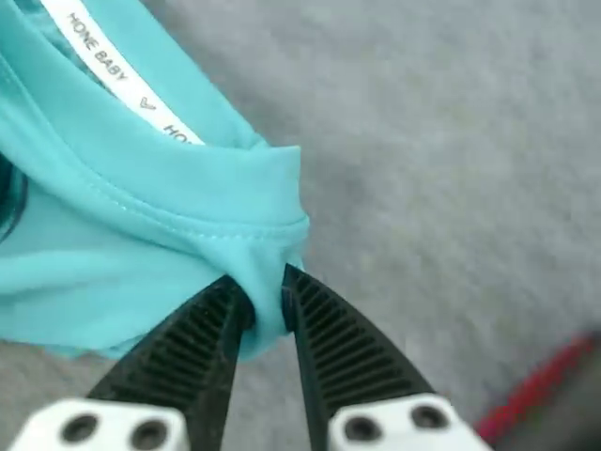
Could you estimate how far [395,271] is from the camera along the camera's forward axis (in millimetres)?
182

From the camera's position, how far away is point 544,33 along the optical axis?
163 mm

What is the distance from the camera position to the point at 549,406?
173 mm

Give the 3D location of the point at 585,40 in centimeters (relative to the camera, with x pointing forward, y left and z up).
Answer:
(16.5, -11.3, 7.0)

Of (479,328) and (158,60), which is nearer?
(158,60)

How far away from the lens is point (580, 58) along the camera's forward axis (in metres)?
0.166

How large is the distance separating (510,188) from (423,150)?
41mm

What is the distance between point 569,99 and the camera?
170mm

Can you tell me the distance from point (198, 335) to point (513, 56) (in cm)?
15.4

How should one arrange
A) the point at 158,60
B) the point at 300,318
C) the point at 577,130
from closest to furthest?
the point at 300,318, the point at 158,60, the point at 577,130

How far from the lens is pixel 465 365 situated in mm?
196

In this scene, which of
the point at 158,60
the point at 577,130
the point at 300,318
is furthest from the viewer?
the point at 577,130

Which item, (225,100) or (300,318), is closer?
(300,318)

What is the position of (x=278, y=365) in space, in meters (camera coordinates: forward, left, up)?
(0.188, 0.007, -0.064)

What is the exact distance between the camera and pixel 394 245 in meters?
0.179

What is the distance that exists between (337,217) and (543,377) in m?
0.115

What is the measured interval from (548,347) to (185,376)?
0.587ft

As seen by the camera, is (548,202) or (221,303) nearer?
(221,303)

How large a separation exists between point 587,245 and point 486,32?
0.102 meters

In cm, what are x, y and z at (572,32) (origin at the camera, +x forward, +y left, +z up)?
(16.4, -10.7, 7.2)

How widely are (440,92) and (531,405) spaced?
0.134 m

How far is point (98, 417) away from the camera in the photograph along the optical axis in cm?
7.2

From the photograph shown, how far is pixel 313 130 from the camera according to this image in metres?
0.166
